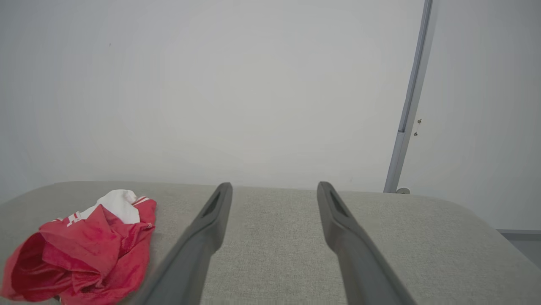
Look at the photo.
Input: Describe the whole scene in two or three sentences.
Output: A crumpled red and white piece of cloth lies on the left side of a grey, fabric-like surface. Two dark gripper fingers reach in from the bottom of the view. Behind the surface is a plain pale wall with a grey strip running up it on the right.
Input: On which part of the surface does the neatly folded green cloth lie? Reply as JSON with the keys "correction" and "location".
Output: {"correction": "The cloth is red and white and crumpled, not green and neatly folded.", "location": "left side of the surface"}
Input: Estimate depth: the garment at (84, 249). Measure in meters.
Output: About 0.210 meters.
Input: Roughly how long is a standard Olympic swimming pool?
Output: 50 metres
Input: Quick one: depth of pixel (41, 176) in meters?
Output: 0.719 meters.
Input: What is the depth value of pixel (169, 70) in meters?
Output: 0.559 meters, roughly.
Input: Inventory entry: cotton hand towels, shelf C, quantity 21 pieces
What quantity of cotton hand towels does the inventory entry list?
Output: The entry lists 21 pieces.
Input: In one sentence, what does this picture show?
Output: It shows a gripper's view of a grey surface with a rumpled red and white cloth on it, in front of a pale wall.
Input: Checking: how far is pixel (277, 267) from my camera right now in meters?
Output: Roughly 0.274 meters.
